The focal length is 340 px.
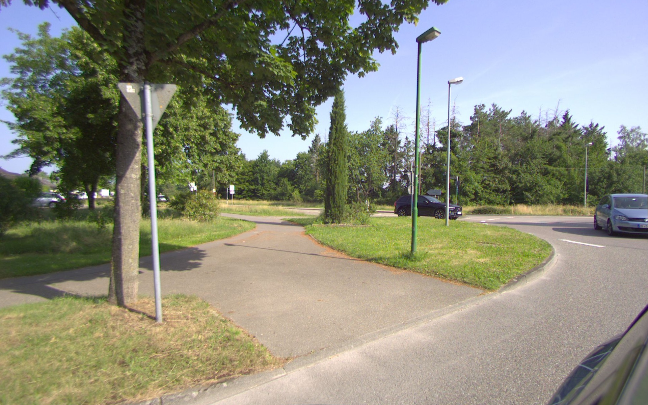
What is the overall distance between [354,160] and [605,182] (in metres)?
30.6

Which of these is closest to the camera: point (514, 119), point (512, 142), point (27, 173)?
point (27, 173)

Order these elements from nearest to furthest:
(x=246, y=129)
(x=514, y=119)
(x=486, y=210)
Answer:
1. (x=246, y=129)
2. (x=486, y=210)
3. (x=514, y=119)

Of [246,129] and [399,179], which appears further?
[399,179]

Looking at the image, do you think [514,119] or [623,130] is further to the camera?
[623,130]

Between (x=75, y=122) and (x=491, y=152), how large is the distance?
46125 millimetres

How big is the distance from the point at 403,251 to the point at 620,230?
10.2m

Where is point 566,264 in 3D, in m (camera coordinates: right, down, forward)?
(5.39, 1.39, 7.33)

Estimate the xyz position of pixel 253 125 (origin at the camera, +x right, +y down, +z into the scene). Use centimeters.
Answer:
(-149, -160, 762)

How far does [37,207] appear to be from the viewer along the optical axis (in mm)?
9939

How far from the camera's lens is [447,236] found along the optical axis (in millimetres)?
10609

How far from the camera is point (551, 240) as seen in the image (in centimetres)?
1018

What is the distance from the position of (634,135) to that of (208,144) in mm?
85568

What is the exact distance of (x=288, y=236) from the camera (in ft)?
42.4

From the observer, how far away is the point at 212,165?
17093 millimetres

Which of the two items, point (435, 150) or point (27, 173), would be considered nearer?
point (27, 173)

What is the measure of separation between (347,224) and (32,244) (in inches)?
448

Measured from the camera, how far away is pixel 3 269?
21.3 ft

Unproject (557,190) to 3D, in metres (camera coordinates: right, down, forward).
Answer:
(30.67, -1.01, 43.23)

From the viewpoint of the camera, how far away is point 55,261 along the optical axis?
7.24 m

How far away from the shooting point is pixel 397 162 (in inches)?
2372

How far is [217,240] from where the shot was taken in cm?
1152

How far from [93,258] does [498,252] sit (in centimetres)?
931
